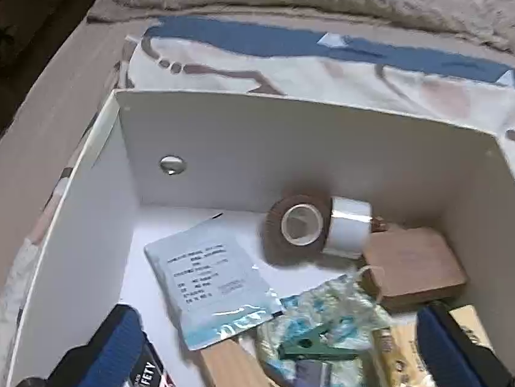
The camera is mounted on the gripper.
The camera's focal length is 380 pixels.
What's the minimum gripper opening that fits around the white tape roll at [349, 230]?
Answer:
1.2 in
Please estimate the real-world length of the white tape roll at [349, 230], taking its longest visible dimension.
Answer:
1.6 in
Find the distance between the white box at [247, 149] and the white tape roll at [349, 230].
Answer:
3.5 in
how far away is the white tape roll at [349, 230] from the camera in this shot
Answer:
10.2 in
